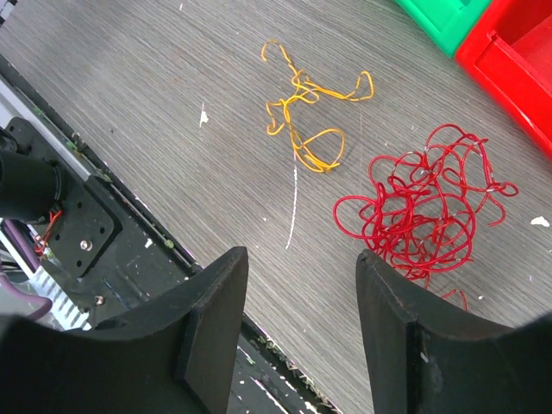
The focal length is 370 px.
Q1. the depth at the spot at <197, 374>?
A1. Approximately 0.082 metres

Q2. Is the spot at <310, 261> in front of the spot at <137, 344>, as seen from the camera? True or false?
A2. False

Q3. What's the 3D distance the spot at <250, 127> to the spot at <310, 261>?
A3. Approximately 0.127 metres

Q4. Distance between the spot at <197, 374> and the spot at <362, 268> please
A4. Approximately 0.067 metres

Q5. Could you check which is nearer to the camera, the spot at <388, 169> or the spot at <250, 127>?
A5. The spot at <388, 169>

